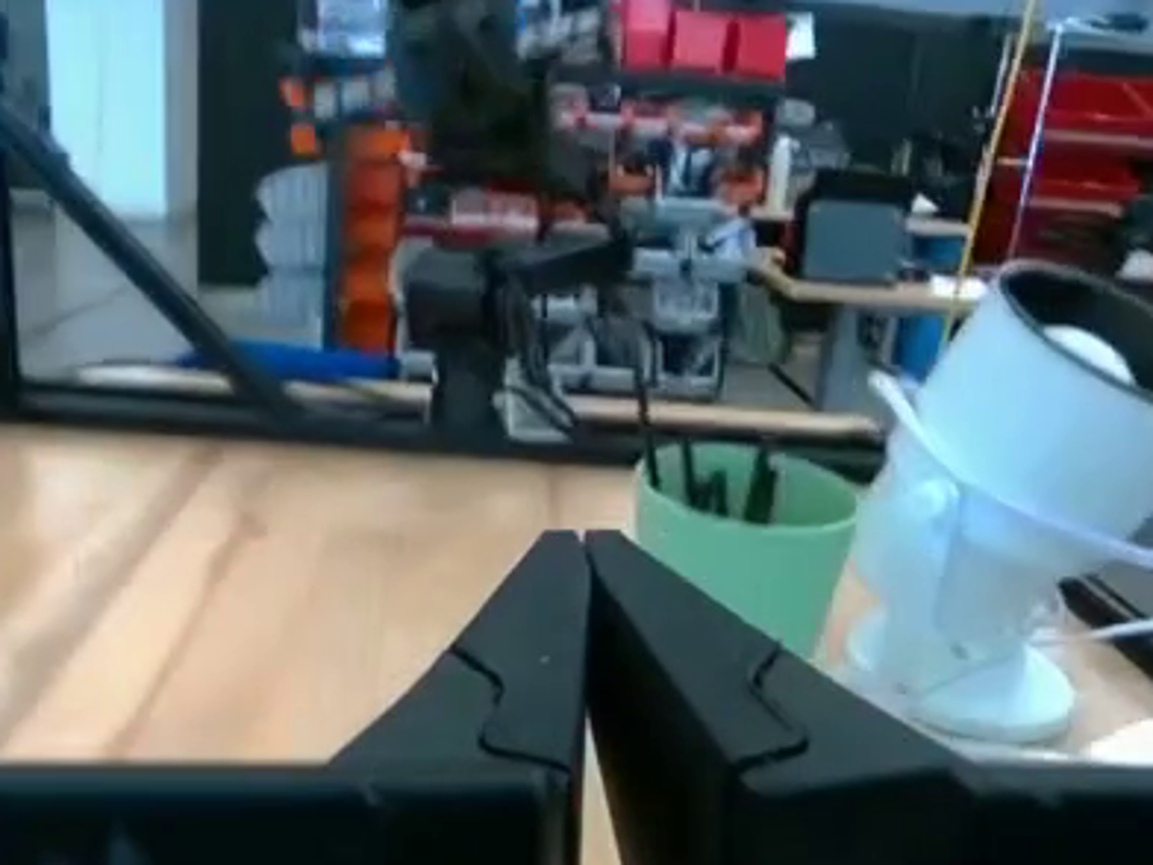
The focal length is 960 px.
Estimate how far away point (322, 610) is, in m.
0.493
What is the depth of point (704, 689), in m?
0.068
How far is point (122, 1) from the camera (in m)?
3.944
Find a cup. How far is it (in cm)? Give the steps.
Pixel: (745, 525)
Edge pixels: (639, 503), (840, 570)
Size in pixels = √((840 - 639)² + (570 - 503)²) = 212 px
Real size ≈ 7.6 cm
Distance = focal length × real size / size in pixels = 960 × 7.6 / 212 = 34.4 cm
